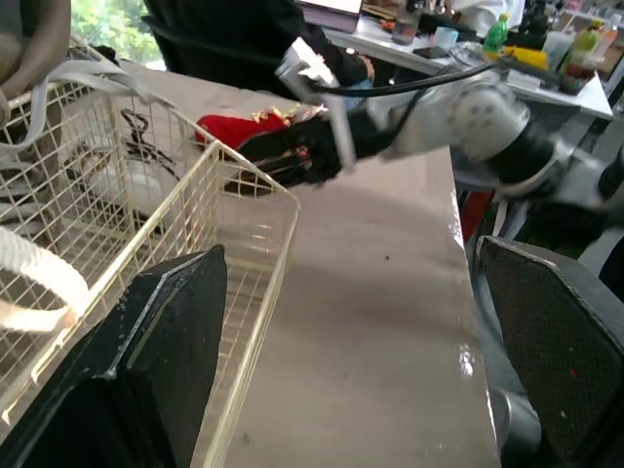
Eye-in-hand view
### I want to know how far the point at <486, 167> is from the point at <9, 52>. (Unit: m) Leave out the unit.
0.331

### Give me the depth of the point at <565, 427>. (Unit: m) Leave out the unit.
0.068

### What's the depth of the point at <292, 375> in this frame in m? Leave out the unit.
0.283

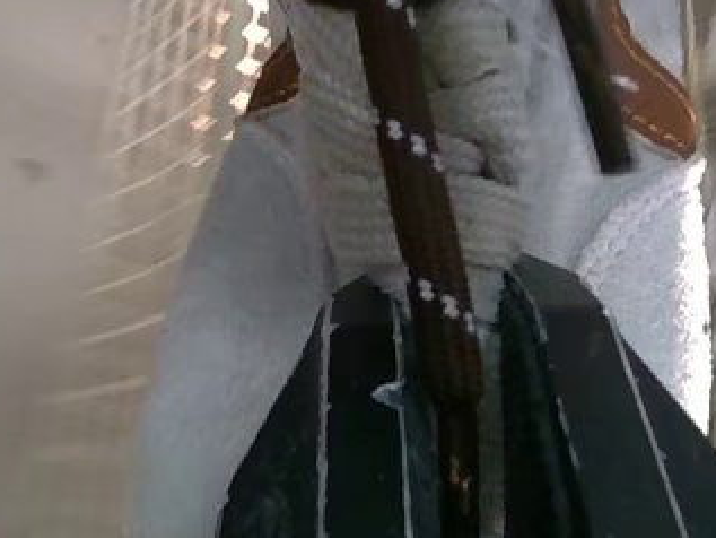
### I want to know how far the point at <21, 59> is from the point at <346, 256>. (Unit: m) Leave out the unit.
0.204

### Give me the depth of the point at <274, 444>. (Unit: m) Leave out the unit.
0.069

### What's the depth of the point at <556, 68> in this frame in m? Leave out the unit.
0.089

